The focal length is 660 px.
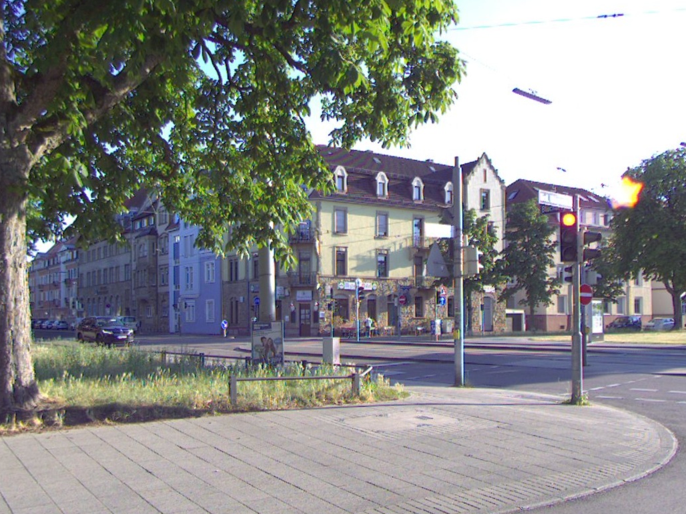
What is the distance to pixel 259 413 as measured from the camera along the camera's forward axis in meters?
8.16

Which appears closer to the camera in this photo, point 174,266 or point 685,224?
point 685,224

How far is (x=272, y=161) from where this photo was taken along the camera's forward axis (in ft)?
34.4

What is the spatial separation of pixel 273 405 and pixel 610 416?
4.65 metres

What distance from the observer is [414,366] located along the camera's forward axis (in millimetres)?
18365

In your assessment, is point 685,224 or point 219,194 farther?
point 685,224

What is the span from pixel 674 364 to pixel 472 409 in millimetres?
10308

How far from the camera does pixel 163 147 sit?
1106cm

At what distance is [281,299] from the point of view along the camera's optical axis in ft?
185

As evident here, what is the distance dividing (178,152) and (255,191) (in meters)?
2.23

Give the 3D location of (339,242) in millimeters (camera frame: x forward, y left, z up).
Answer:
(57255, 331, 1163)

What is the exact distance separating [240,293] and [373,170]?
1654cm

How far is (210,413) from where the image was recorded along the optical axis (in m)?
8.08

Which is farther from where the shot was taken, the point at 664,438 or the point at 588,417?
the point at 588,417

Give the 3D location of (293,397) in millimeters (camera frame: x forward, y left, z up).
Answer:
(9205, 716, -1925)

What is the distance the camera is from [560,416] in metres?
8.67

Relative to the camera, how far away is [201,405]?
27.5 ft

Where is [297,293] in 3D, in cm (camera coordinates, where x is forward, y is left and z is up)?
(5550, 393, -296)

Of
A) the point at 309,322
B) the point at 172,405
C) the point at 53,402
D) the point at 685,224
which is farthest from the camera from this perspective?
the point at 685,224

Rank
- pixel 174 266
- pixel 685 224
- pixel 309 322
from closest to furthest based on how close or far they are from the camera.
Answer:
pixel 309 322
pixel 685 224
pixel 174 266

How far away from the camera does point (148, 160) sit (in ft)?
40.6

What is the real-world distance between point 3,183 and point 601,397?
1002cm

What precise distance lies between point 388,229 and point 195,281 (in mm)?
22090
